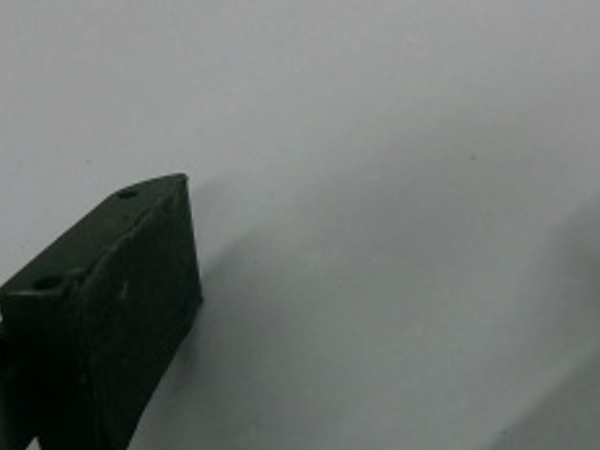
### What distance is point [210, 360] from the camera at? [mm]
128 millimeters

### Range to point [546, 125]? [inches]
5.4 inches

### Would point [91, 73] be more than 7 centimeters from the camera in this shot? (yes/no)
yes

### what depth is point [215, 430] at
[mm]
121 millimeters

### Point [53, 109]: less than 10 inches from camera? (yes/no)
yes

